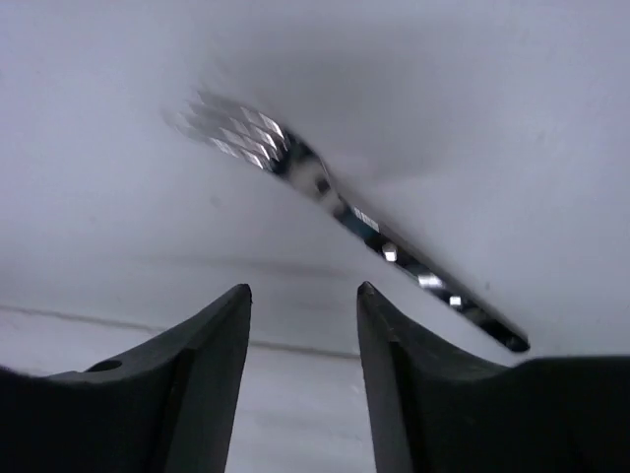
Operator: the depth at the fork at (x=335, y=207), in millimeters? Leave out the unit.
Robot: 188
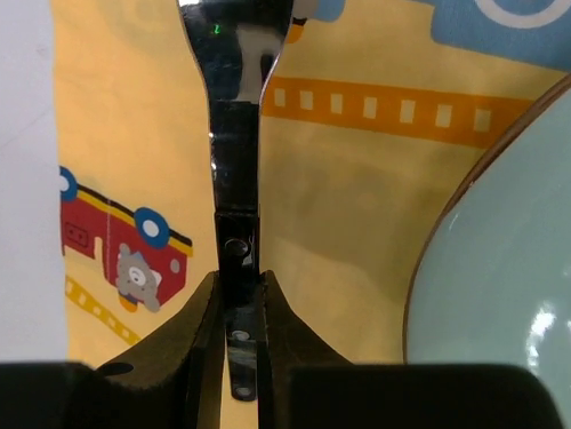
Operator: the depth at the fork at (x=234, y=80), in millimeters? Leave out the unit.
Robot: 102
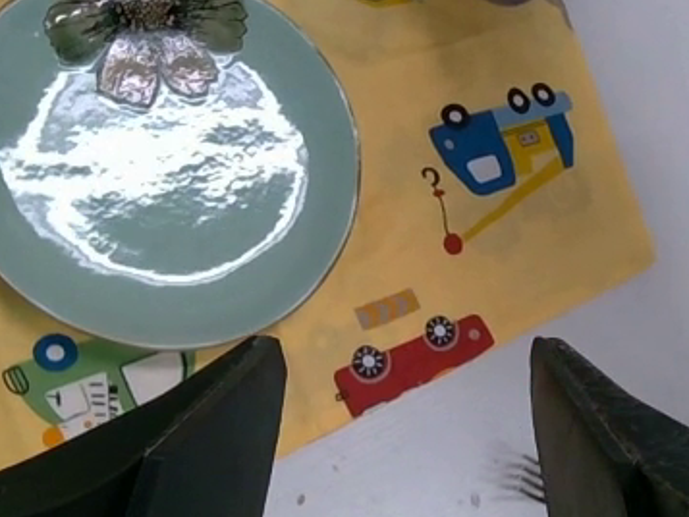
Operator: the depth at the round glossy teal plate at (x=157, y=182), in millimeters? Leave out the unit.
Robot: 395
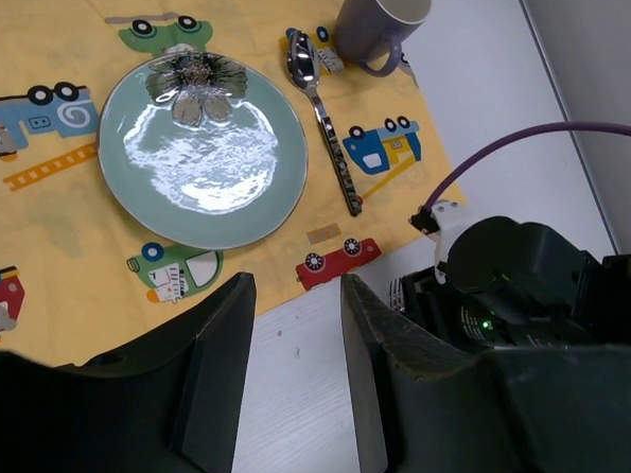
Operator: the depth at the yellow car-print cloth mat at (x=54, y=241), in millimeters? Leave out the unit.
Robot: 345
